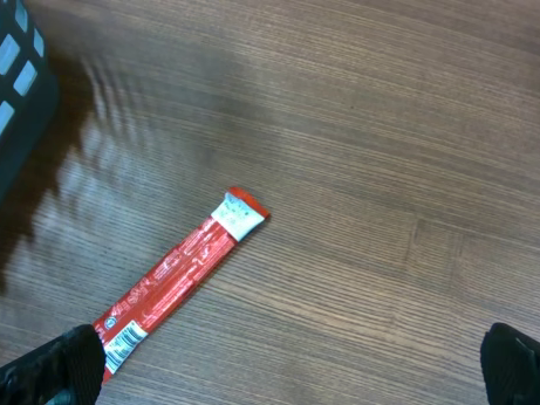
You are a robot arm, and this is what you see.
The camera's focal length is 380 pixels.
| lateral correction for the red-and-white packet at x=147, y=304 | left |
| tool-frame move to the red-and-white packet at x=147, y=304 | 96 mm to the left / 91 mm down / 123 mm forward |
